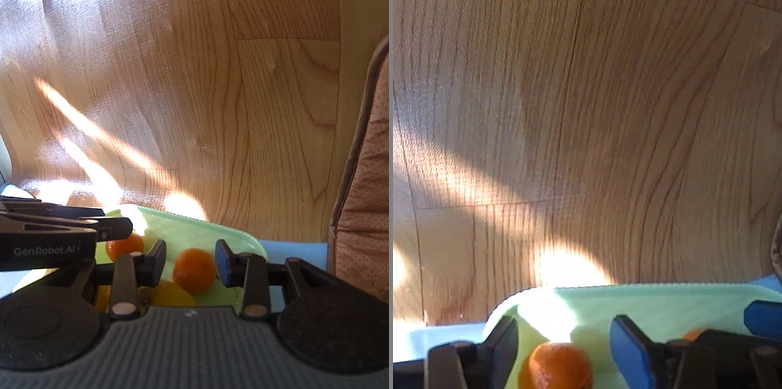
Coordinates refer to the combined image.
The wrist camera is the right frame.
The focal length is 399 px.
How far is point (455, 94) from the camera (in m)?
0.19
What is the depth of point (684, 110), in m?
0.23
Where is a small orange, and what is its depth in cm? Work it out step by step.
Pixel: (556, 380)
Opposite edges: (517, 381), (592, 381)
Span in pixels = 592 - 517 = 75 px
Physical span: about 3.5 cm
Distance = focal length * physical span / span in pixels = 399 * 3.5 / 75 = 18.6 cm
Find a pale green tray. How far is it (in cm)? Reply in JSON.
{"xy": [646, 299], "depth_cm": 20.3}
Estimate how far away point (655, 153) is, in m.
0.25
